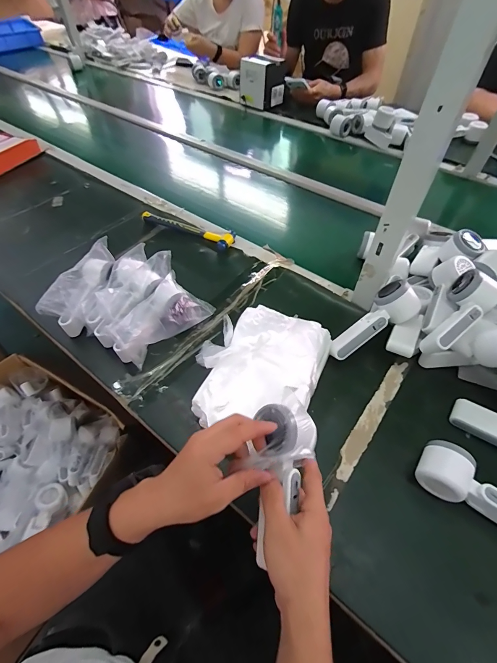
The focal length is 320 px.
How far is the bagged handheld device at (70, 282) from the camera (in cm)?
59.4
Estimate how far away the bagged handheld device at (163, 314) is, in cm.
56.2
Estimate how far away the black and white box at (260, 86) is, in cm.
123.6
